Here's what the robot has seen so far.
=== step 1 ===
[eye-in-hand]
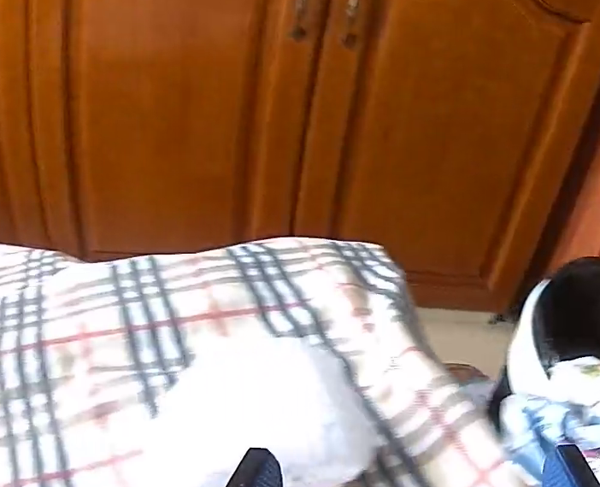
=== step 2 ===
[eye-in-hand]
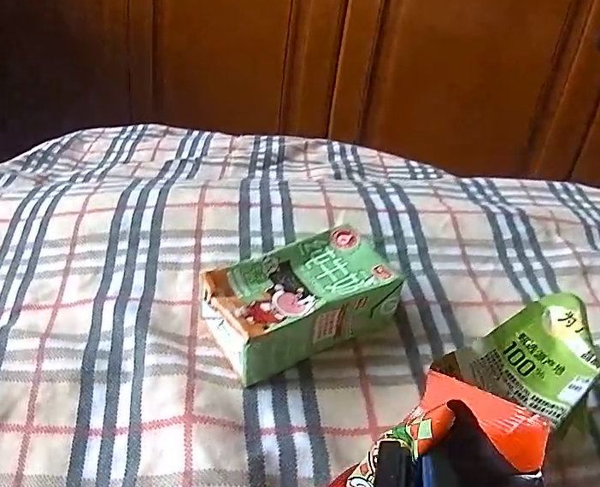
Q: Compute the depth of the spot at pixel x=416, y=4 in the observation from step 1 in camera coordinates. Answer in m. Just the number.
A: 0.672
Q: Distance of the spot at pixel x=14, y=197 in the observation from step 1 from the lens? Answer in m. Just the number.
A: 0.825
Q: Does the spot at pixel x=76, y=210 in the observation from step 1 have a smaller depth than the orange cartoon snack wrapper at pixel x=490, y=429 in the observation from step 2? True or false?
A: False.
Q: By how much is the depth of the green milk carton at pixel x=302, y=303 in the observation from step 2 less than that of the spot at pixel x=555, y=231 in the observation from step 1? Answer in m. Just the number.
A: 0.610
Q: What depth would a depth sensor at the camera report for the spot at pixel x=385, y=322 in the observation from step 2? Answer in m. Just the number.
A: 0.274
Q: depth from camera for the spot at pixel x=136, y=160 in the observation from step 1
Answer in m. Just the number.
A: 0.814
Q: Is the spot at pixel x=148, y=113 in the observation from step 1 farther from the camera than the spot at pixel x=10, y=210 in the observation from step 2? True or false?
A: True.
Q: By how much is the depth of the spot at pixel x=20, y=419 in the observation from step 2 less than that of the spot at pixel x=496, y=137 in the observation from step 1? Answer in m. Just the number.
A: 0.567
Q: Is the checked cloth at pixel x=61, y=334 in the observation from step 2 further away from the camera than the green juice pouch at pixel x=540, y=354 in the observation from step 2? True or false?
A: True.
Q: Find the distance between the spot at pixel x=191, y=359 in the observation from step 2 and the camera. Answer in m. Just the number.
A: 0.248
